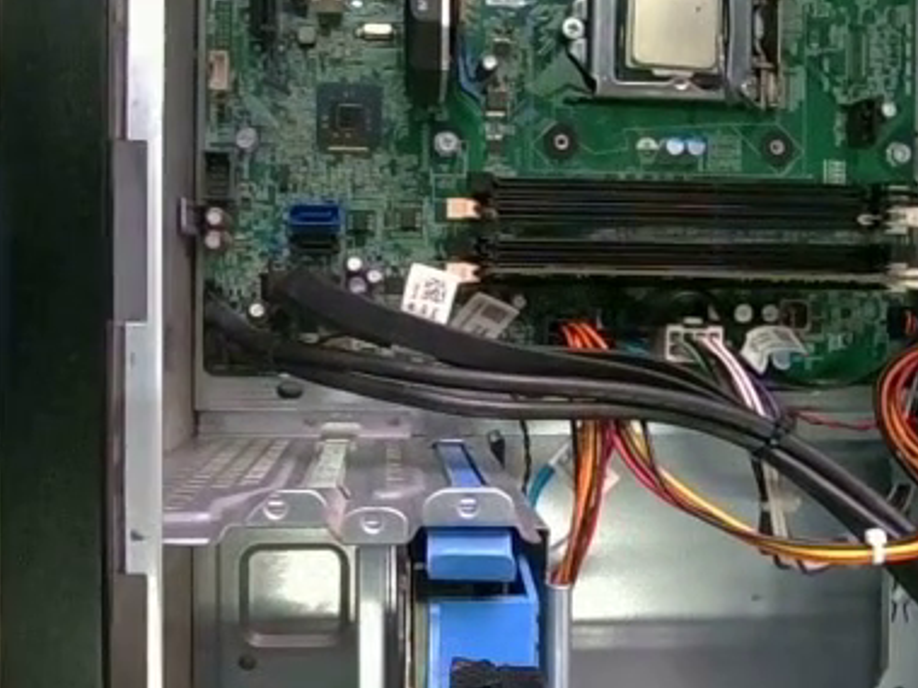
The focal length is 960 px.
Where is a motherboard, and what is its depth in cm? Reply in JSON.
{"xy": [564, 6], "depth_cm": 32.1}
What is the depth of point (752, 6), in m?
0.320
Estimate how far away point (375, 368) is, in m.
0.252
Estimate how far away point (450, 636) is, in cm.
18.1
